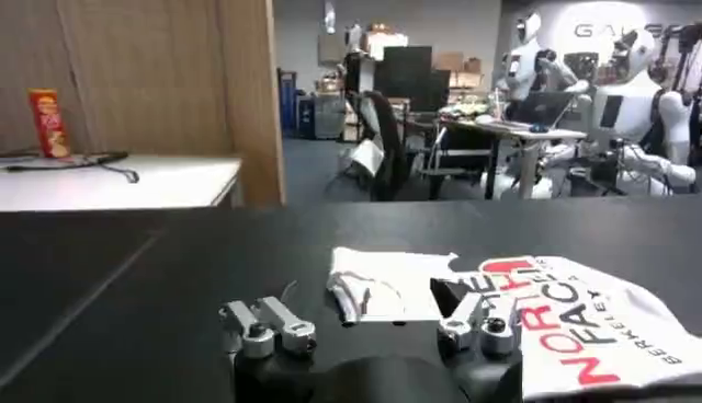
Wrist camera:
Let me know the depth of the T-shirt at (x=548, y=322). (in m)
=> 0.359 meters.
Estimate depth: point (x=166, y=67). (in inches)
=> 52.2 inches.
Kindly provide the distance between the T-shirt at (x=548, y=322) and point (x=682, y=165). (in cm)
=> 186.4 centimeters.
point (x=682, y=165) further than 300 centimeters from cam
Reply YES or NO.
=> NO.
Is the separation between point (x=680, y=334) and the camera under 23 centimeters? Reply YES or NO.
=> NO.
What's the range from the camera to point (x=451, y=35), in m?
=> 5.827 meters.
